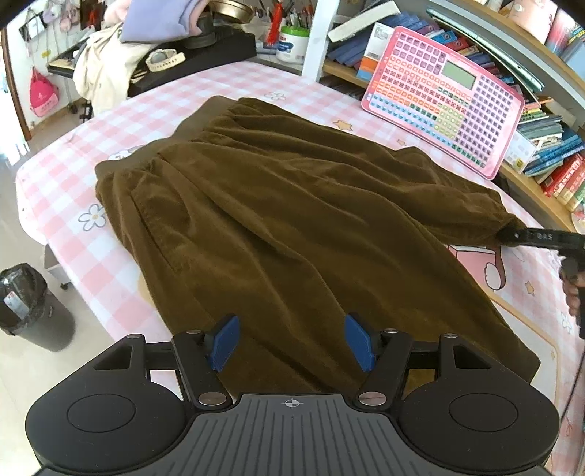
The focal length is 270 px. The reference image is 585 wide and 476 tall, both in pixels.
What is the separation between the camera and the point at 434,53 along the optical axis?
37.8 cm

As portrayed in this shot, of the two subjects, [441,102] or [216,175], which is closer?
[216,175]

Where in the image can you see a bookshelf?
(548,176)

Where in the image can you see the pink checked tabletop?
[227, 84]

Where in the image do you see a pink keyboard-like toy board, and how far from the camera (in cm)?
[446,95], 40.7 cm

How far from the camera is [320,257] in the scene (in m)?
0.238

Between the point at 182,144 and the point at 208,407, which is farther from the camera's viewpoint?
the point at 182,144

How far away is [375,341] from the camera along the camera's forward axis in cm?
10.0

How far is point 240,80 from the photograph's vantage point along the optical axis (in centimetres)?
47.4

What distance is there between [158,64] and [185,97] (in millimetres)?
138

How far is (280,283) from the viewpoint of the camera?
0.215 m

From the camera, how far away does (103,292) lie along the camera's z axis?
0.625 feet

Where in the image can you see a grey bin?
[29,304]

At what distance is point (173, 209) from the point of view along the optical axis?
22.0cm

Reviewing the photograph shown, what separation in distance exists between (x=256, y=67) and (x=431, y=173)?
48.5cm

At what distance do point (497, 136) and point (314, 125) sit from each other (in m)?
0.391

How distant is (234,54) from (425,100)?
45.9 centimetres

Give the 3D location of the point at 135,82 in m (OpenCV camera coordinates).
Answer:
(-0.328, -0.352, 0.416)

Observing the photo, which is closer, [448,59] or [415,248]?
[415,248]

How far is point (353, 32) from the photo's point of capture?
406 millimetres

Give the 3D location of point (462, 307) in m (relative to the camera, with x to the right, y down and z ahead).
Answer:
(0.171, 0.055, 0.234)
